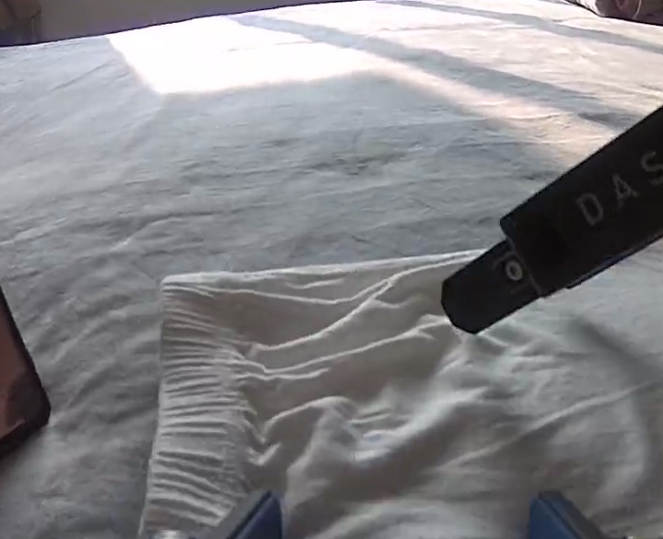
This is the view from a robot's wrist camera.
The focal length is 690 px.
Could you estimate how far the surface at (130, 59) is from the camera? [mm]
It's about 1016 mm away.
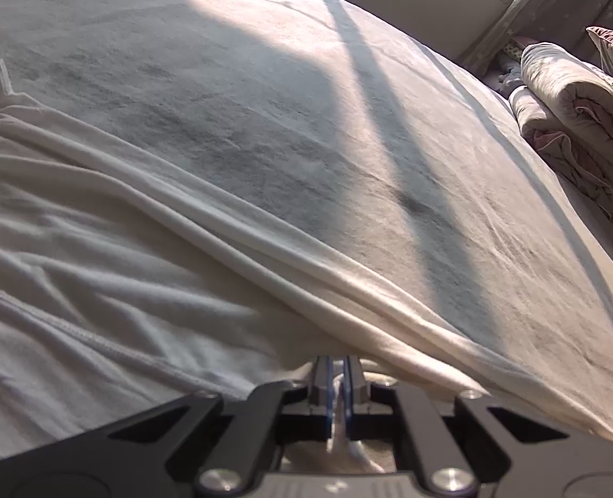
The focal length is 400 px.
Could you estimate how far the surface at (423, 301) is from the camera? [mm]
It's about 236 mm away.
